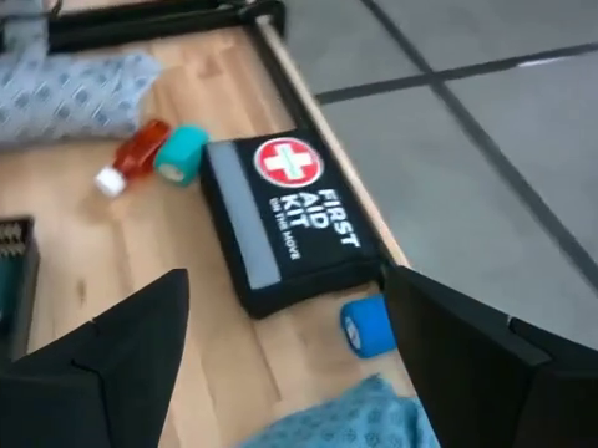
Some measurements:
If a hand at the photo's centre reaches for the grey patterned cloth at pixel (15,98), does it go right or left?
Answer: left
Would shoving the grey patterned cloth at pixel (15,98) rightward bring it closer to the middle of the picture?
Answer: yes
